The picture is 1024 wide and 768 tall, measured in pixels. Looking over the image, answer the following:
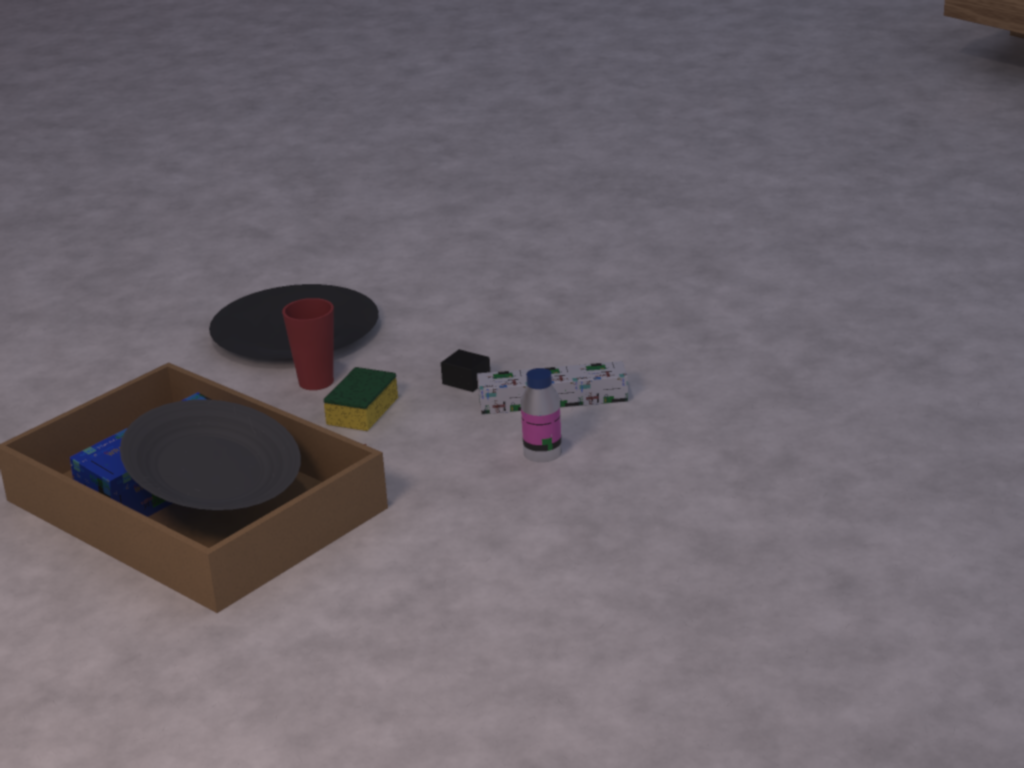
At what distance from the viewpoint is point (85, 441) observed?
219.6 centimetres

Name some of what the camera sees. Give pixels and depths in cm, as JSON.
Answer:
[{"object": "plate", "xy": [264, 322], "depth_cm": 252.5}, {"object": "bottle", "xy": [541, 417], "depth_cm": 212.8}]

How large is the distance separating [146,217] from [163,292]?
300 millimetres

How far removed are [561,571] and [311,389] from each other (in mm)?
542

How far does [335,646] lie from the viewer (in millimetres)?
1852

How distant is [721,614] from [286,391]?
0.738 m

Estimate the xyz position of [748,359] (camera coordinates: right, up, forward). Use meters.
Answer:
(0.310, 0.032, 2.365)

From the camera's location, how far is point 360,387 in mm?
2268

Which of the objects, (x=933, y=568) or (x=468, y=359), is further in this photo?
(x=468, y=359)

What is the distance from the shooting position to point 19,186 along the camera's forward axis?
3047 mm

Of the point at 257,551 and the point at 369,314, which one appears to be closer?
the point at 257,551

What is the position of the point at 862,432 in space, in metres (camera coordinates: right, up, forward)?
(0.425, -0.059, 2.183)

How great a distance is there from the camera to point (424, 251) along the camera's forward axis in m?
2.725

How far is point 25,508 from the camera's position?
2.116m

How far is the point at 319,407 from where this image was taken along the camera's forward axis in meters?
2.306

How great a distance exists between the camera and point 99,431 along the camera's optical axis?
2209 mm

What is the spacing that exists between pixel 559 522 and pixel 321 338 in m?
0.457
